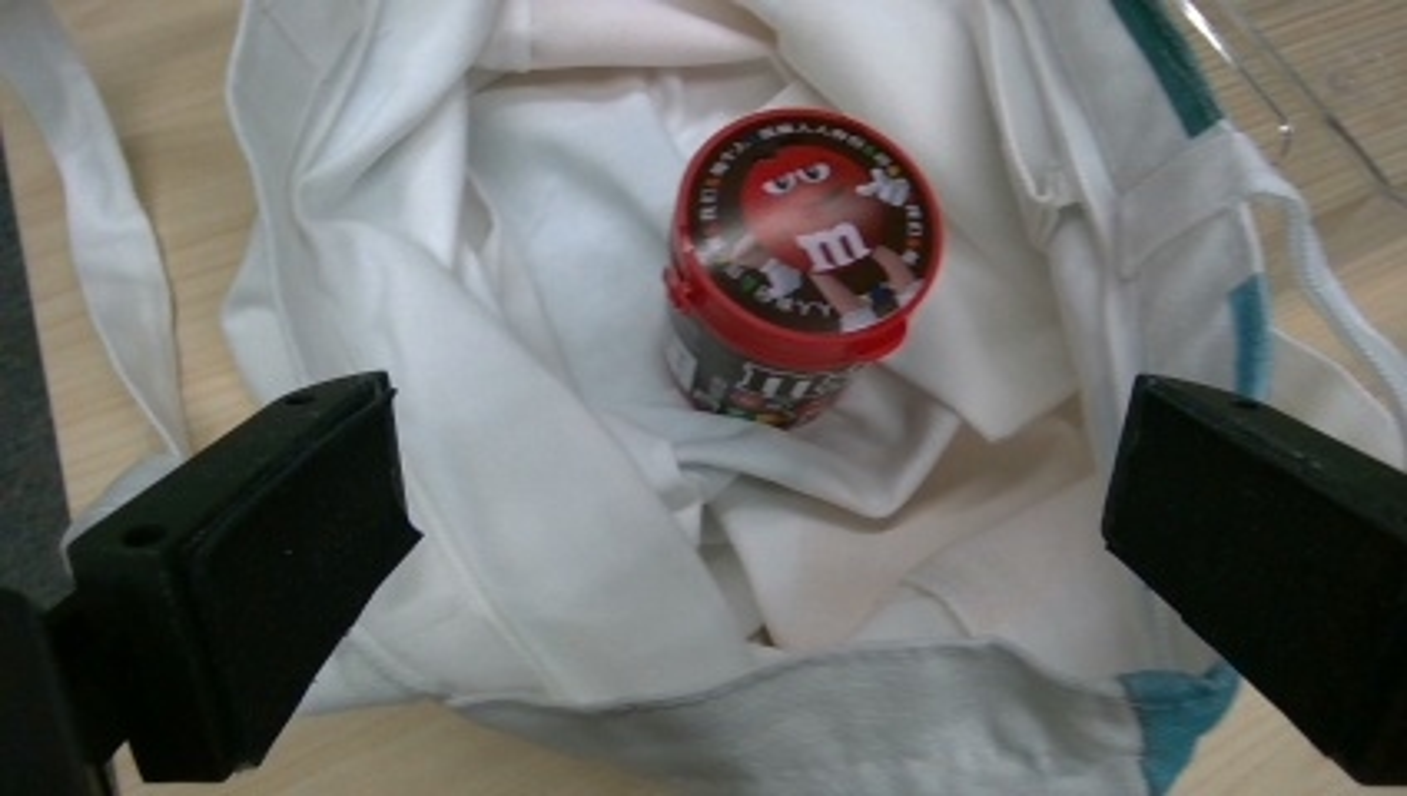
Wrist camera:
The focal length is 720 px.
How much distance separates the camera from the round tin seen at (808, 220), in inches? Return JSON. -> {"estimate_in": 6.5}
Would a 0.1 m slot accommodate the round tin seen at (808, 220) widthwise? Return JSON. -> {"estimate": true}
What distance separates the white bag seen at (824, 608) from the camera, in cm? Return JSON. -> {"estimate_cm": 19.5}
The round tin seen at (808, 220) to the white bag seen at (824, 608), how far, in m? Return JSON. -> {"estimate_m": 0.102}
